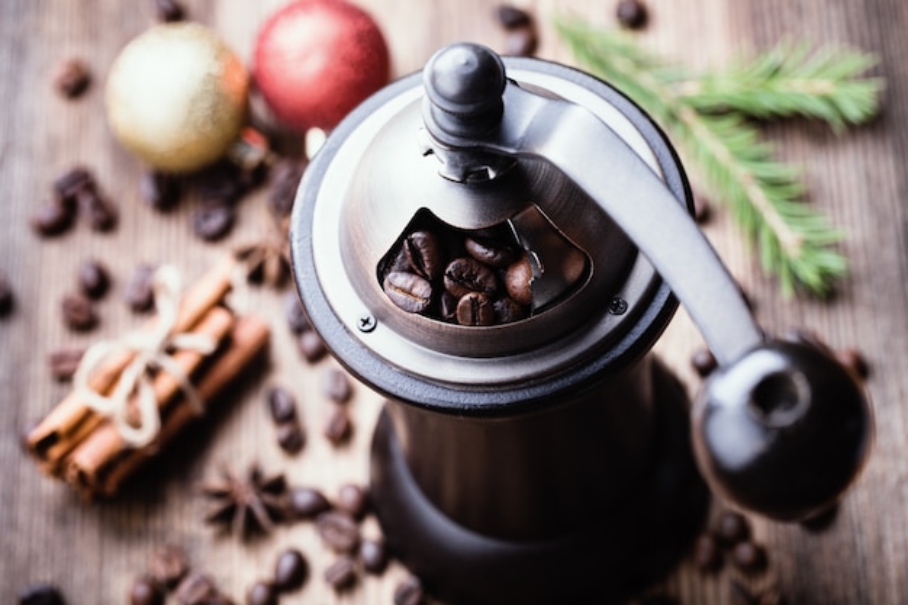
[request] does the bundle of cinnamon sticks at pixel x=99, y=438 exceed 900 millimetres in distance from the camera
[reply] No.
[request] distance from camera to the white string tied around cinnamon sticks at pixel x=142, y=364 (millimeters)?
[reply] 462 millimetres.
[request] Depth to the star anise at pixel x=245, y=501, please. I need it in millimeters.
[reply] 463 millimetres.
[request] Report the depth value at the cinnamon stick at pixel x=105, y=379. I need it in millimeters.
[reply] 468 millimetres.
